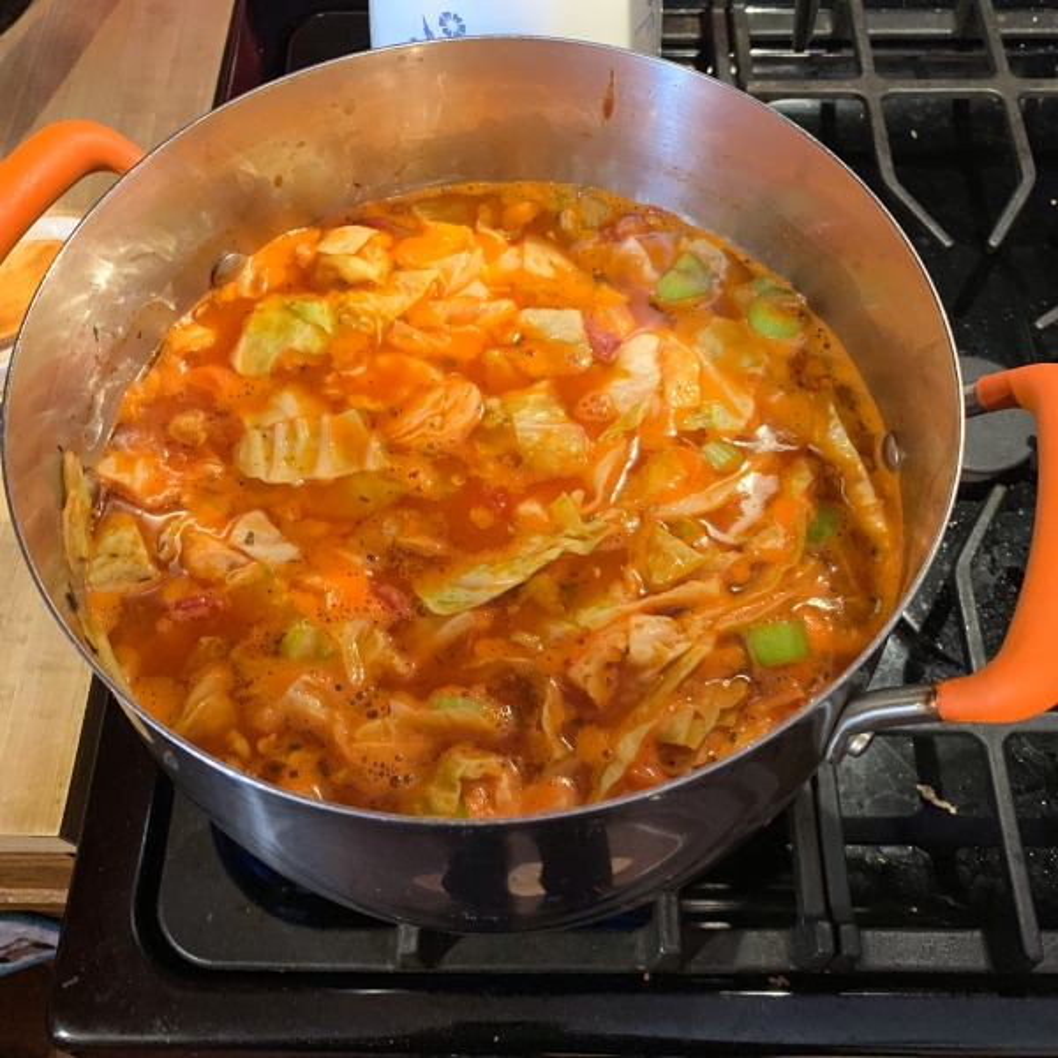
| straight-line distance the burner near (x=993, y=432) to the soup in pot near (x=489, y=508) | 0.178 metres. |
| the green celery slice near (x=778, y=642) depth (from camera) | 0.469 metres. |
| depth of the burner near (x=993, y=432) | 0.527 metres. |
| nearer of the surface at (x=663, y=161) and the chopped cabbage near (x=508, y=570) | The chopped cabbage near (x=508, y=570). |
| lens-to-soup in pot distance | 0.500 metres. |
